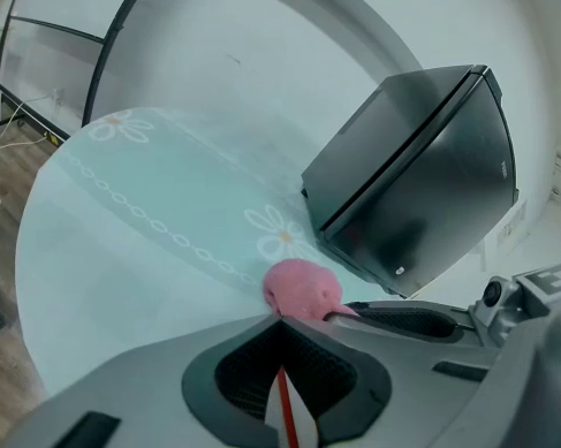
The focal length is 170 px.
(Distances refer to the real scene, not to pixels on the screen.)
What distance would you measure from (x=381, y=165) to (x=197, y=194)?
296mm

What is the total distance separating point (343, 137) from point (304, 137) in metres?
0.339

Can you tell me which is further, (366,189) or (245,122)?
(245,122)

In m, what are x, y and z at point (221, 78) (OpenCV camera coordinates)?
(-0.250, -0.622, 0.597)

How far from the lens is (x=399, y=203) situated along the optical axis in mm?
264

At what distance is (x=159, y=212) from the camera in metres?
0.165

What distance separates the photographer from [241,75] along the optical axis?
0.596 m

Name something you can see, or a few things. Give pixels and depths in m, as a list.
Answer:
- cloth (303, 287): 0.139 m

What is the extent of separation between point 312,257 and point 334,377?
10.08 inches

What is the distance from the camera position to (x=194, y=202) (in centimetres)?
21.2

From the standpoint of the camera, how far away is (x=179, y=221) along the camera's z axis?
176 mm

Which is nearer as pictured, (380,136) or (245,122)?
(380,136)

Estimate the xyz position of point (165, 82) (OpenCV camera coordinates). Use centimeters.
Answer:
(-51.7, -64.2, 57.0)

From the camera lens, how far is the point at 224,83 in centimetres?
60.9

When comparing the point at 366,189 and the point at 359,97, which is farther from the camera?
the point at 359,97

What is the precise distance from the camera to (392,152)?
0.834ft

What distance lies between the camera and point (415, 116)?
0.235m

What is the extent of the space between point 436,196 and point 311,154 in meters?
0.629
